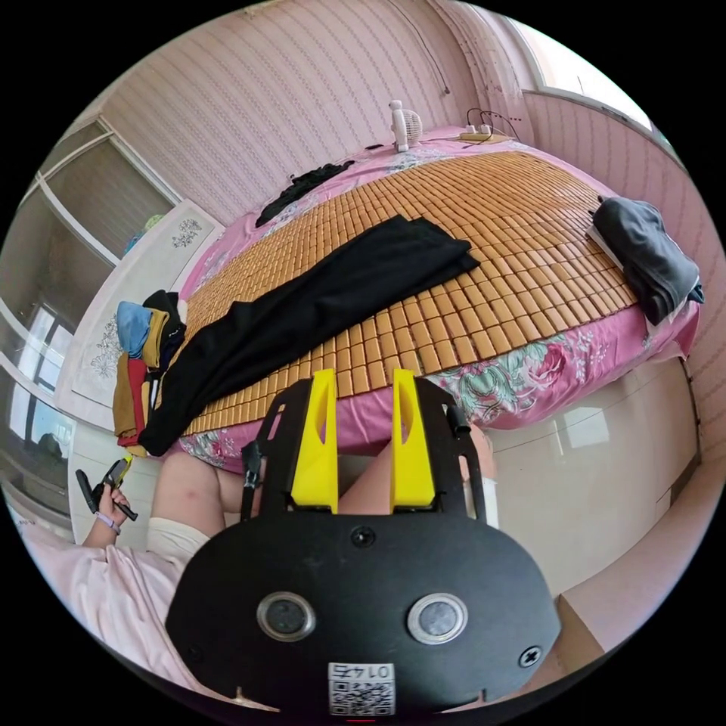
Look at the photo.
**Would point (546,348) be more than 6 in from the camera in this shot? Write 1 for yes and 0 for no.**
1

**Let me know the depth of point (474,358).**
Its depth is about 9.5 in.

**does point (290,320) sit closer to the lens than point (383,409) does
Write 1 for yes and 0 for no.**
0

**Say whether point (190,308) sits closer to the lens than point (535,302) does. Write 1 for yes and 0 for no.**
0

